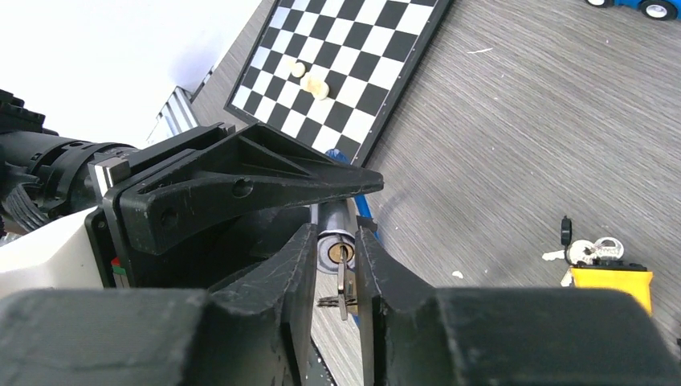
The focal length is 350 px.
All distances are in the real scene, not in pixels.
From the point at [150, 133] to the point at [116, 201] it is 0.76 meters.
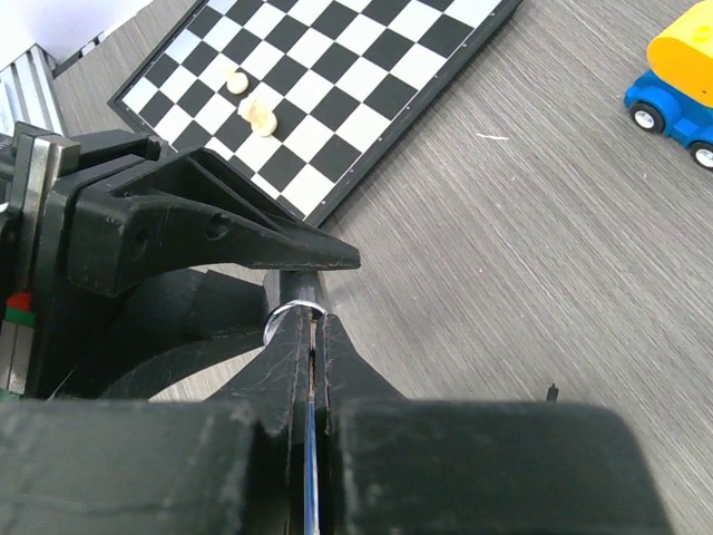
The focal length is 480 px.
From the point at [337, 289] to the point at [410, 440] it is 0.37 meters.
